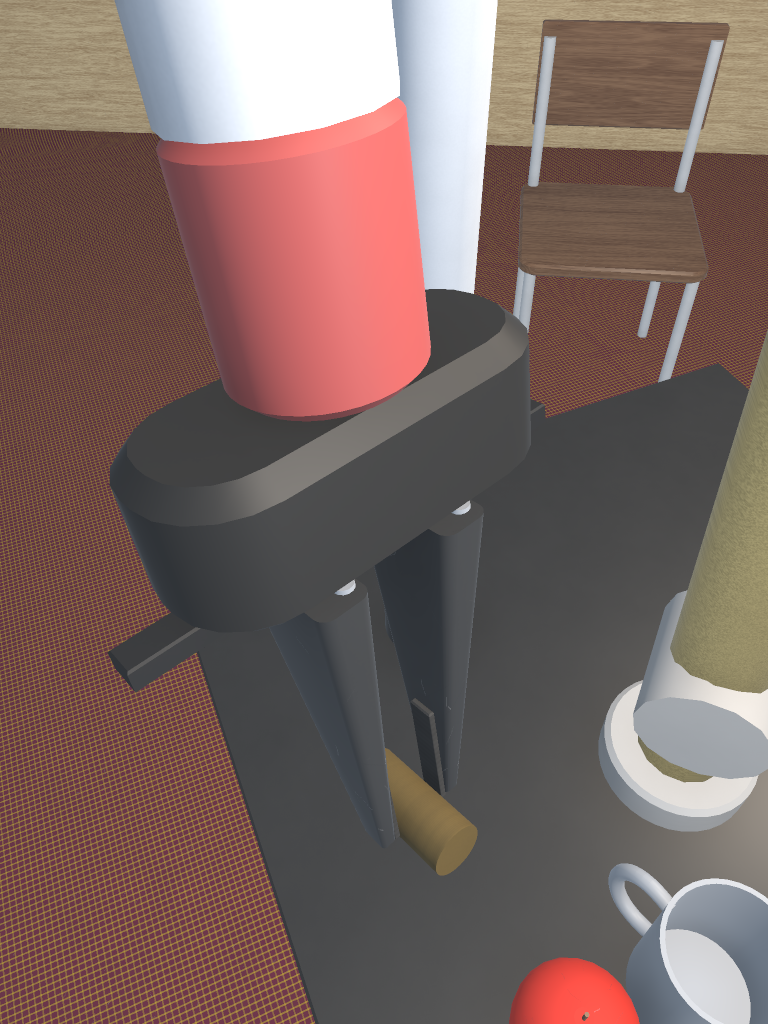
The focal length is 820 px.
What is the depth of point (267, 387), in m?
0.145
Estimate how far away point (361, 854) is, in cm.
58.8
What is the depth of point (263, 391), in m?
0.146
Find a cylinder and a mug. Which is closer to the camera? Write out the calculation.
Cylinder: pixel (428, 819), depth ≈ 24.9 cm
Mug: pixel (698, 951), depth ≈ 53.8 cm
Comparison: 24.9 < 53.8
Closer: cylinder
